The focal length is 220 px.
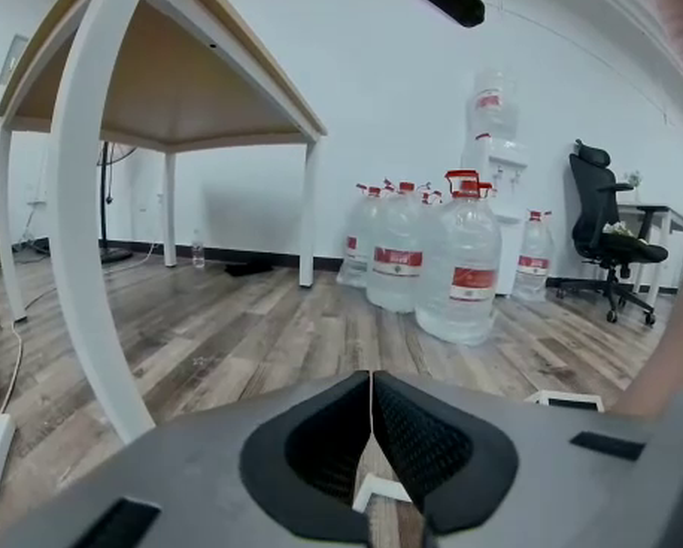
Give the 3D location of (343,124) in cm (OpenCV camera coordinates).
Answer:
(-0.2, -85.0, 113.0)

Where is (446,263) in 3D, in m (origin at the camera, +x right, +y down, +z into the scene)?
(0.298, -0.028, 0.595)

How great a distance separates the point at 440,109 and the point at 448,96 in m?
0.109

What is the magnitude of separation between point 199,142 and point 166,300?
0.782 m

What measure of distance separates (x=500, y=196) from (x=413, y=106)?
713mm

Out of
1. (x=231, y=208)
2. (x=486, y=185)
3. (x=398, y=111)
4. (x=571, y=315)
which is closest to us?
(x=486, y=185)

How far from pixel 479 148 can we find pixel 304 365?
1.219 metres

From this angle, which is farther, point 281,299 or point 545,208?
point 545,208

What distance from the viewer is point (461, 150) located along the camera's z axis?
3.595ft

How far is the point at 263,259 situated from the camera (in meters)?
1.390

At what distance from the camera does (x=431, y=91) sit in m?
1.018

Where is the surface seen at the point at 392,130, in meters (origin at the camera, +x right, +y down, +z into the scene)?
(0.280, -0.817, 1.112)

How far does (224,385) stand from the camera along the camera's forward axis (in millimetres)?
436

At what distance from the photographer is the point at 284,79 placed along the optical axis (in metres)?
0.472

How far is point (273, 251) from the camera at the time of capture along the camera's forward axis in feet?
4.518

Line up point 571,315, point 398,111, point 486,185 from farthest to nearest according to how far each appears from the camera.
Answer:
1. point 398,111
2. point 571,315
3. point 486,185

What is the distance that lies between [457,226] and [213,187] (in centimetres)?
142.6

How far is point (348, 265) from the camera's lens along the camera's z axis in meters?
1.143

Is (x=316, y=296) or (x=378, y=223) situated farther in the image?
(x=316, y=296)

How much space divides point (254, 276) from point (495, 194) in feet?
4.331

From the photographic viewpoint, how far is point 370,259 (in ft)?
2.924

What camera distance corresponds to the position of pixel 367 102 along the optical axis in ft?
3.543
